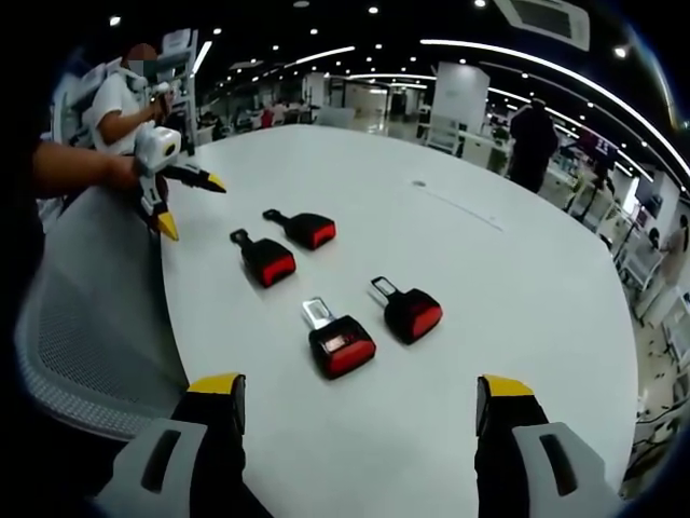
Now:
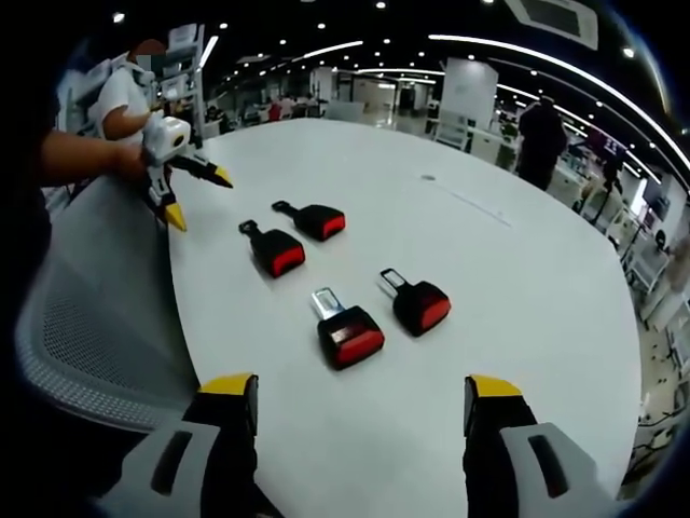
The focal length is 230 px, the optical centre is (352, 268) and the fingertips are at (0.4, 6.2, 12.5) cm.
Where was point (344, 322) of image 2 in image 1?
[336, 331]
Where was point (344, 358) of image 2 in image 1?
[336, 368]
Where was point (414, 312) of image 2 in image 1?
[405, 320]
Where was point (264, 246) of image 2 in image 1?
[255, 256]
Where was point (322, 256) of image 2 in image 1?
[313, 265]
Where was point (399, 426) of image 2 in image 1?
[394, 433]
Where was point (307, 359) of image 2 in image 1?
[300, 369]
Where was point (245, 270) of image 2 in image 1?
[236, 279]
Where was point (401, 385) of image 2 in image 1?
[394, 393]
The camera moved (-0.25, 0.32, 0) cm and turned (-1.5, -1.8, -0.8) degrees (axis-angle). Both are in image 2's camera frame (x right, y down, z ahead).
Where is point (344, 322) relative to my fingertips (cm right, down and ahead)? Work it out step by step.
Match in image 1: (336, 331)
Lens distortion: small
Without the rotation = (336, 331) rotated by (1.5, 1.8, 0.8) degrees = (343, 324)
Parallax in y = 324 - 322 = 2 px, too small to triangulate
Estimated depth ≈ 20.5 cm
Right of the camera = (x - centre x) × depth / focal length = (344 - 352) × 20.5 / 230 = -0.7 cm
Down from the camera = (y - centre y) × depth / focal length = (322 - 268) × 20.5 / 230 = 4.8 cm
Offset = (right, down, depth) - fingertips = (-0.7, 4.8, 20.5) - (0.4, 6.2, 12.5) = (-1.1, -1.4, 8.0) cm
Between the fingers? no
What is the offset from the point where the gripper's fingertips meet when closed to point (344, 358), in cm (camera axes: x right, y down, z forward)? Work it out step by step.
Match in image 1: (336, 368)
Lens distortion: small
Without the rotation = (336, 368) rotated by (1.5, 1.8, 0.8) degrees = (342, 361)
Parallax in y = 361 - 358 = 3 px, too small to triangulate
Estimated depth ≈ 19.0 cm
Right of the camera ≈ -0.7 cm
Down from the camera ≈ 7.9 cm
Offset = (right, down, depth) - fingertips = (-0.7, 7.9, 19.0) - (0.4, 6.2, 12.5) = (-1.1, 1.7, 6.5) cm
Between the fingers? no
